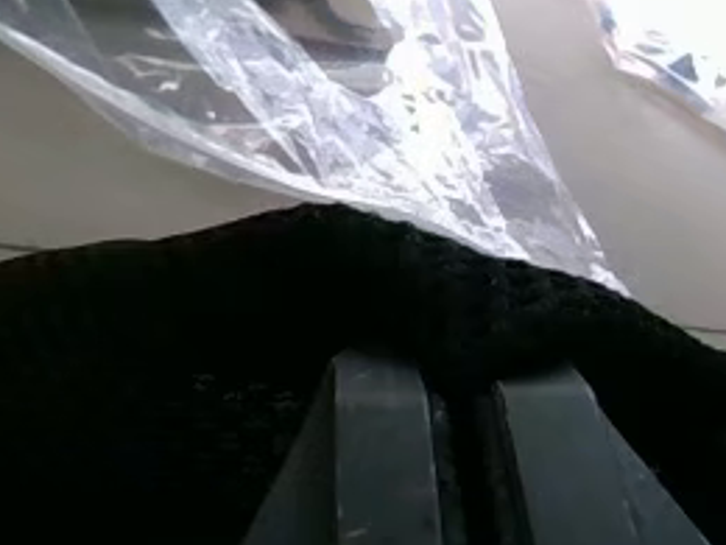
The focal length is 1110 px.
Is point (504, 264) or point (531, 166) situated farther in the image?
point (531, 166)

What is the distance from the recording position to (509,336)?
0.086 m

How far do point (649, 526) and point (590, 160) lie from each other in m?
0.407

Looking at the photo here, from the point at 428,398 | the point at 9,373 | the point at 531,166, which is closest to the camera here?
the point at 428,398

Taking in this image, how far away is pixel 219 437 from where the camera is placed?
0.109m

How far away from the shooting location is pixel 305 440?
7.7 cm

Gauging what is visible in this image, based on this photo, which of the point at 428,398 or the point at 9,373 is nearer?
the point at 428,398

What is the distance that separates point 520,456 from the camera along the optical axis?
0.071 meters

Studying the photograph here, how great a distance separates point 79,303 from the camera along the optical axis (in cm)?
11.4

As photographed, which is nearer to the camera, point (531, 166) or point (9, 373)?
point (9, 373)

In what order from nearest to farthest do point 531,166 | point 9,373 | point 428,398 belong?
1. point 428,398
2. point 9,373
3. point 531,166

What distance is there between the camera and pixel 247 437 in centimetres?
10.8

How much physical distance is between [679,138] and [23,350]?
18.75 inches

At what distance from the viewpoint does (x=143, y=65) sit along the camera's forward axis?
291 millimetres

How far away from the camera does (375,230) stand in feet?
0.338

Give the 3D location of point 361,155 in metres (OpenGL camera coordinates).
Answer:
(-0.001, 0.036, -0.341)

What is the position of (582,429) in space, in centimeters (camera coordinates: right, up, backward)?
(1.5, -1.0, -7.4)

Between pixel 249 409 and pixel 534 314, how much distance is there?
0.106ft

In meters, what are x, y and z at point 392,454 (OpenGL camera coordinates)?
(0.002, -0.012, -0.072)

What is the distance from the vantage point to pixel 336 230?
0.340 ft

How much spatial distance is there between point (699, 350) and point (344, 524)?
55 millimetres
